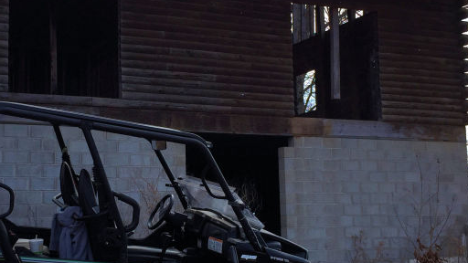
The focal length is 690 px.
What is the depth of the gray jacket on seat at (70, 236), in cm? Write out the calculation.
Endpoints: (70, 205), (70, 260)
True size ≈ 38.6 cm
Size in the image = 260 − 205 = 55 px
Distance from the camera = focal length × true size / size in the image = 690 × 38.6 / 55 = 484.3 cm
